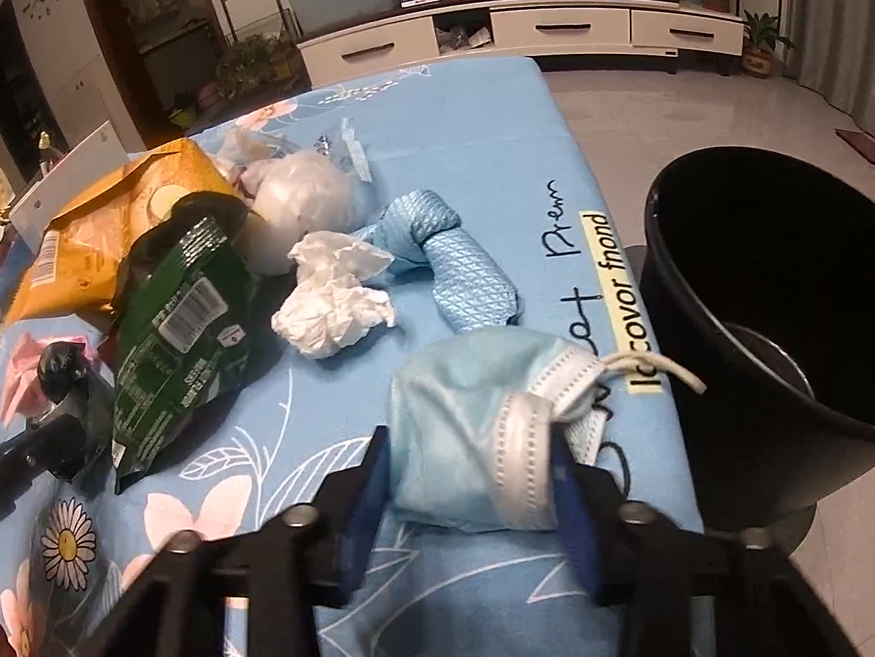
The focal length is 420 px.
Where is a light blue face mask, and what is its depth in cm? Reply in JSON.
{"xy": [471, 426], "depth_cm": 10.3}
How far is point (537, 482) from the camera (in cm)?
9.8
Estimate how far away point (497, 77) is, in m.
0.379
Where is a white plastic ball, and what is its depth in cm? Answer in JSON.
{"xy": [303, 200], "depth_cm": 17.5}
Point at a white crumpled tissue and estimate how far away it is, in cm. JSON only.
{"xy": [333, 311], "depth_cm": 16.0}
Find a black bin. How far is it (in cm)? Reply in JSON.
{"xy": [808, 311], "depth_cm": 27.1}
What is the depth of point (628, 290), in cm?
17.4
